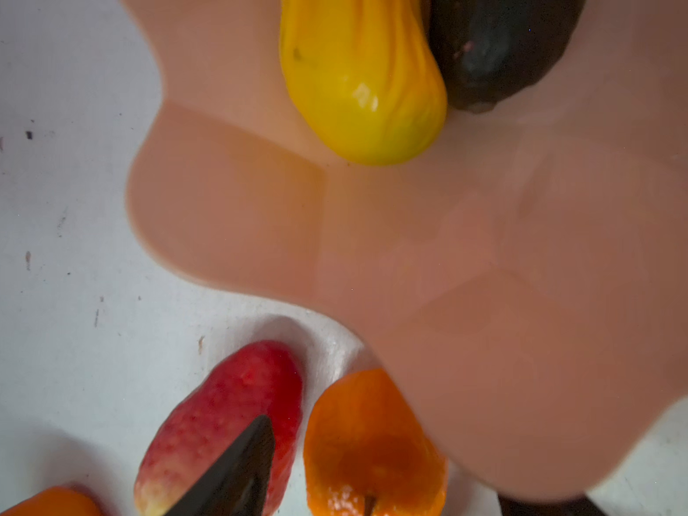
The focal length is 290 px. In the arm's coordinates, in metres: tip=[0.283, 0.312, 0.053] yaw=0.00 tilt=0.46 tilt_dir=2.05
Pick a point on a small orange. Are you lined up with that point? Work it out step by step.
Small orange: at (372, 437)
Going straight down, the gripper lands at: (377, 420)
Error right in the image: about -0.002 m
Error up in the image: about -0.004 m
Image right, in the arm's axes = (cos(yaw), sin(yaw)) = (cos(0.00), sin(0.00)) = (1.000, 0.000)
Image up, in the arm's axes = (-sin(yaw), cos(yaw)) = (0.000, 1.000)
Move = error right * image right + error up * image up = -0.002 * (1.000, 0.000) + (-0.004) * (0.000, 1.000) = (-0.002, -0.004) m
Goal = tip + move = (0.283, 0.312) + (-0.002, -0.004) = (0.281, 0.308) m
Distance to move = sqrt((-0.002)^2 + (-0.004)^2) = 0.004 m
Lined up (within 0.02 m)? 0.004 < 0.02, so yes
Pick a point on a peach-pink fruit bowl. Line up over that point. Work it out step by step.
Peach-pink fruit bowl: at (519, 272)
Going straight down, the gripper lands at: (377, 420)
Error right in the image: about 0.044 m
Error up in the image: about 0.047 m
Image right, in the arm's axes = (cos(yaw), sin(yaw)) = (cos(0.00), sin(0.00)) = (1.000, 0.000)
Image up, in the arm's axes = (-sin(yaw), cos(yaw)) = (0.000, 1.000)
Move = error right * image right + error up * image up = 0.044 * (1.000, 0.000) + 0.047 * (0.000, 1.000) = (0.044, 0.047) m
Goal = tip + move = (0.283, 0.312) + (0.044, 0.047) = (0.327, 0.359) m
Distance to move = sqrt(0.044^2 + 0.047^2) = 0.064 m
Lined up before moving (within 0.02 m)? 0.064 >= 0.02, so no
